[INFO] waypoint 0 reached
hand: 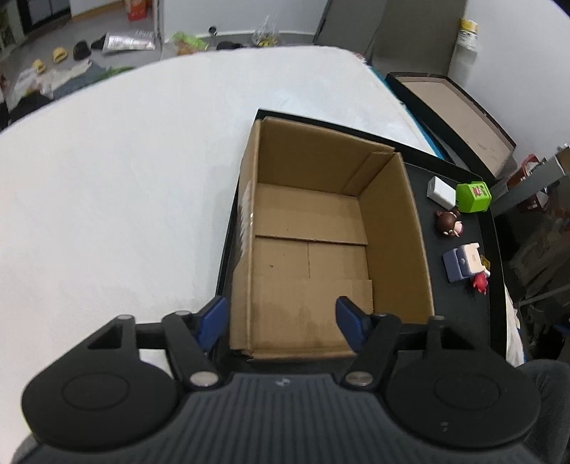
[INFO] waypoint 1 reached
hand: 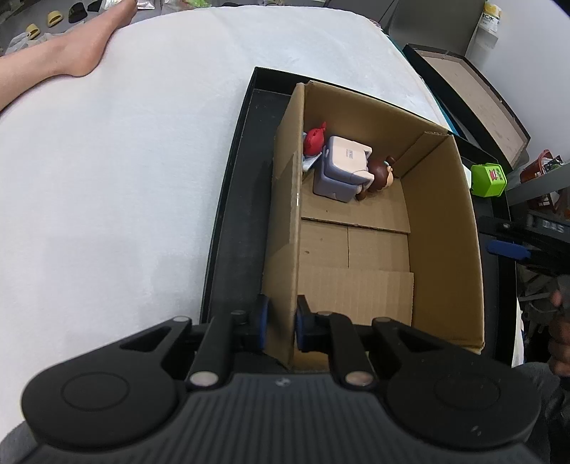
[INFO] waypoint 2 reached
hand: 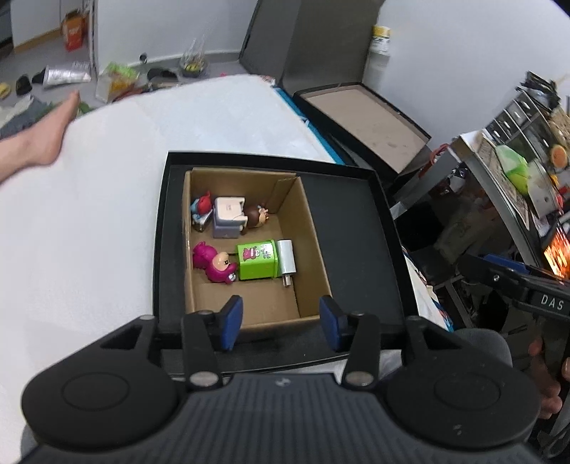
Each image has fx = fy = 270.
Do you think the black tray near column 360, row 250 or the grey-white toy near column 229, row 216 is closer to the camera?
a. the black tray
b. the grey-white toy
b
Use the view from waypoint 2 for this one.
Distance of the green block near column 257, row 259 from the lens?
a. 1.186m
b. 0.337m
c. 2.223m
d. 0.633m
b
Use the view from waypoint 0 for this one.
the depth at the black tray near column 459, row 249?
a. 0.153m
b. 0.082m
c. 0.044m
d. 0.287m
d
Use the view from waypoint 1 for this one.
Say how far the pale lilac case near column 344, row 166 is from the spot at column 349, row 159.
0.012m
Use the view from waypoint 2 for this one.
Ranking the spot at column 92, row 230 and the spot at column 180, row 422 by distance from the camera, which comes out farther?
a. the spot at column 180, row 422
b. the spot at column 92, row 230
b
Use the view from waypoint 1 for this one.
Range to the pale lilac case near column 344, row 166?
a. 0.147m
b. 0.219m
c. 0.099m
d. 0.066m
b
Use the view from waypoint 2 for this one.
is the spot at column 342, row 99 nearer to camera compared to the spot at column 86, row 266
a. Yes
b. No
b
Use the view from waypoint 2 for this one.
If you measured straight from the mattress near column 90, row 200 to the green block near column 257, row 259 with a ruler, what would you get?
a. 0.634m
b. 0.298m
b
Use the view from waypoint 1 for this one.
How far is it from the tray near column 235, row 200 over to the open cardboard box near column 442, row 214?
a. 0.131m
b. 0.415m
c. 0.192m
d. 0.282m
c
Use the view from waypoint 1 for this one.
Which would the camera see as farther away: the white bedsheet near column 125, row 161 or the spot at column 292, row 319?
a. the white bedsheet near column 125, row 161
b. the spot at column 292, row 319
a
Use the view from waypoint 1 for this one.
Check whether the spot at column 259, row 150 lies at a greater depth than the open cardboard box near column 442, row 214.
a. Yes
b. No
a
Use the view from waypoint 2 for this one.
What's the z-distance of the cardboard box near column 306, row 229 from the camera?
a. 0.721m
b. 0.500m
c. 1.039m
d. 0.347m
d
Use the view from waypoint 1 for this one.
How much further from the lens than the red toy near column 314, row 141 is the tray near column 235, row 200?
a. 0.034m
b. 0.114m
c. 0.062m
a
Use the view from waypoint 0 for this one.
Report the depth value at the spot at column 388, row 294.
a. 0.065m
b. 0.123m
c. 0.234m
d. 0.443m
c
